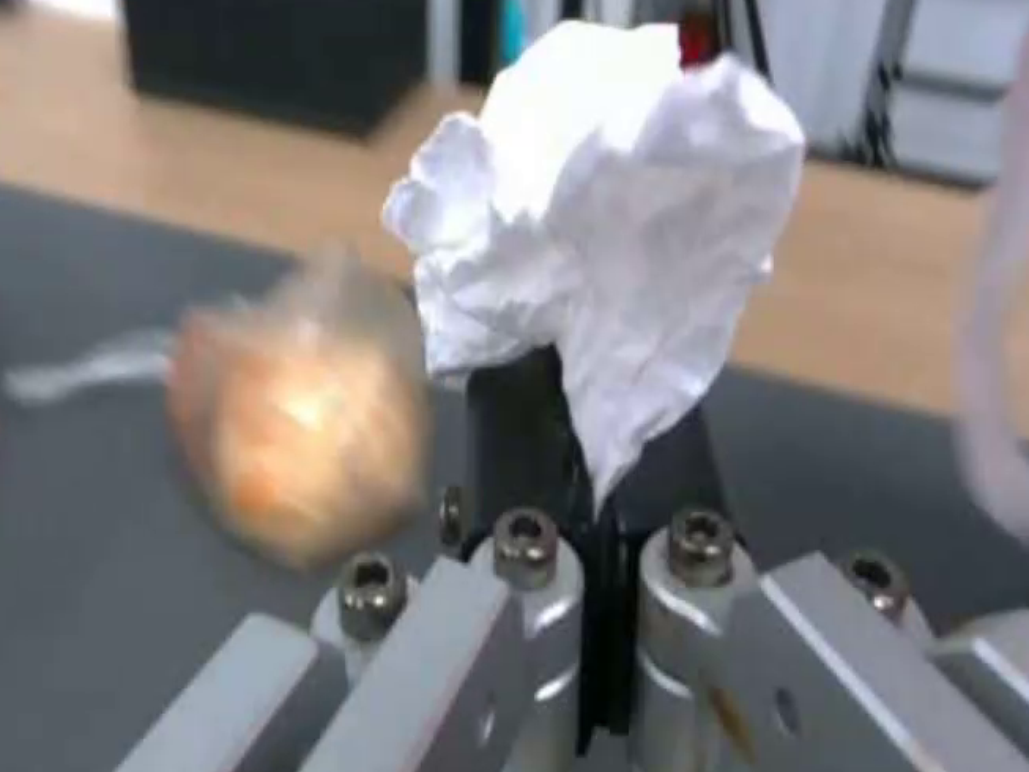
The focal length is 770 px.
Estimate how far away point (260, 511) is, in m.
0.264
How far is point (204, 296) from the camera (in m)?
0.387
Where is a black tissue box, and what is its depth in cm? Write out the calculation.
Pixel: (268, 19)
Opposite edges: (123, 13), (426, 31)
Size in the image = √((426 - 123)² + (31 - 13)²) = 304 px
Physical size ≈ 21.9 cm
Depth = focal length × physical size / size in the image = 770 × 21.9 / 304 = 55.5 cm
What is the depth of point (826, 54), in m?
2.594
